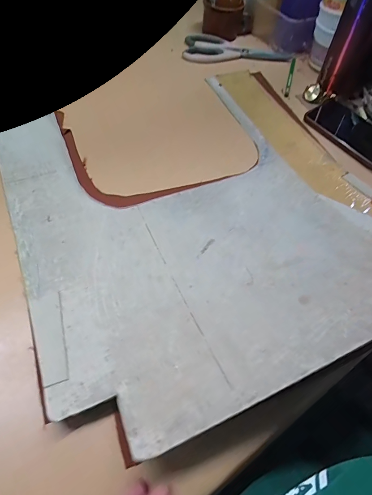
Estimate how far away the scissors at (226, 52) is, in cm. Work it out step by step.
Opposite edges: (186, 45), (293, 57)
True size across the line of sight ≈ 21.3 cm
Size in the image = √((293 - 186)² + (57 - 45)²) = 108 px
Focal length ≈ 320 px
Distance from the camera = focal length × true size / size in the image = 320 × 21.3 / 108 = 63.1 cm
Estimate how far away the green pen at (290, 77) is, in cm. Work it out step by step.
Opposite edges: (295, 57), (285, 97)
True size across the line of sight ≈ 7.9 cm
Size in the image = √((295 - 285)² + (97 - 57)²) = 41 px
Distance from the camera = focal length × true size / size in the image = 320 × 7.9 / 41 = 61.7 cm
